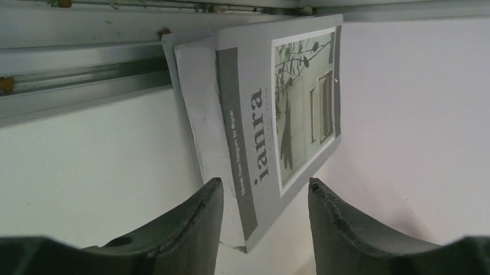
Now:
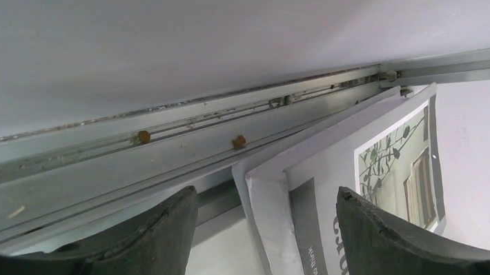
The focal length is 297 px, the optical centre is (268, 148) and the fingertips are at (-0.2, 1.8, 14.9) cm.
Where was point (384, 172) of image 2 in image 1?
[295, 73]
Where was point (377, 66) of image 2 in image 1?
[296, 1]
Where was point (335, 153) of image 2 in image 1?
[256, 35]
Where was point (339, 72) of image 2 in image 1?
out of view
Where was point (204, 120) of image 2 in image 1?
[130, 5]
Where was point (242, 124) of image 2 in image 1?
[168, 17]
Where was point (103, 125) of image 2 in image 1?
out of view
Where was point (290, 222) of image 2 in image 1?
[215, 85]
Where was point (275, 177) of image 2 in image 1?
[203, 42]
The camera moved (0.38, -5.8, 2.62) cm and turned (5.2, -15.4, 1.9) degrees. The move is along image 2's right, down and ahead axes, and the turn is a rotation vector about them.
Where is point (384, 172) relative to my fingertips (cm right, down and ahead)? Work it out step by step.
In image 1: (295, 73)
Lens distortion: small
Corrected for the turn = (295, 73) rotated by (-5.2, 15.4, -1.9) degrees = (376, 95)
Parallax in y = 95 − 172 = -77 px
Pixels from centre = 95 − 148 = -53 px
Depth = (focal length × move down − pixels from centre × move ahead) ÷ parallax = (297 × (-5.8) − (-53) × 2.62) ÷ (-77) = (-1722.6 − (-138.86)) ÷ (-77) = -1583.74 ÷ (-77) = 20.6 cm
Right of the camera = (x − centre x) × depth ÷ focal length = (384 − 268) × 20.6 ÷ 297 = 8.0 cm
Down from the camera = (y − centre y) × depth ÷ focal length = (172 − 148) × 20.6 ÷ 297 = 1.7 cm
Offset = (right, down, depth) − fingertips = (8.0, 1.7, 20.6) − (-0.2, 1.8, 14.9) = (8.2, -0.1, 5.7) cm
Between the fingers? no
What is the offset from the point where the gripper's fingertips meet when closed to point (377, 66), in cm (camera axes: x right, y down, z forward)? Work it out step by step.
In image 1: (296, 1)
Lens distortion: small
Corrected for the turn = (296, 1) rotated by (-5.2, 15.4, -1.9) degrees = (373, 23)
Parallax in y = 23 − 66 = -43 px
Pixels from centre = 23 − 148 = -125 px
Depth = (focal length × move down − pixels from centre × move ahead) ÷ parallax = (297 × (-5.8) − (-125) × 2.62) ÷ (-43) = (-1722.6 − (-327.5)) ÷ (-43) = -1395.1 ÷ (-43) = 32.4 cm
Right of the camera = (x − centre x) × depth ÷ focal length = (377 − 268) × 32.4 ÷ 297 = 11.9 cm
Down from the camera = (y − centre y) × depth ÷ focal length = (66 − 148) × 32.4 ÷ 297 = -8.9 cm
Offset = (right, down, depth) − fingertips = (11.9, -8.9, 32.4) − (-0.2, 1.8, 14.9) = (12.1, -10.7, 17.5) cm
Between the fingers? no
